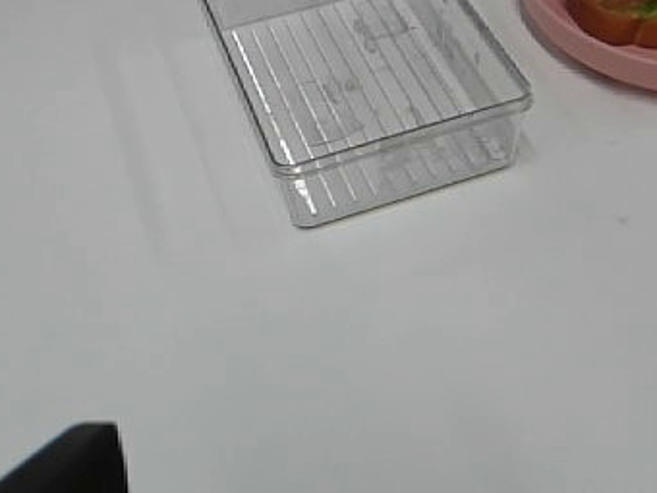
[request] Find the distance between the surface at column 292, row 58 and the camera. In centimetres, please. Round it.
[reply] Roughly 56 centimeters.
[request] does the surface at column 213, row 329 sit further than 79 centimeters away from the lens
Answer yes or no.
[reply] No.
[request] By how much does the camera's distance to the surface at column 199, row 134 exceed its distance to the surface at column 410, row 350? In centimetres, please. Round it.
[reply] Roughly 10 centimeters.
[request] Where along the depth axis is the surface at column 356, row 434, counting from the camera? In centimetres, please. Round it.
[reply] Roughly 40 centimeters.
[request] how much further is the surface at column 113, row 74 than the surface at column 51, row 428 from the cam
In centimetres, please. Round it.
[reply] Roughly 15 centimeters.
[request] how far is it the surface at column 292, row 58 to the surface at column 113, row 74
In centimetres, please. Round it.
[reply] Roughly 10 centimeters.
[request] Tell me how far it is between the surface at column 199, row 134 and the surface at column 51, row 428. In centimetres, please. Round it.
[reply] Roughly 18 centimeters.
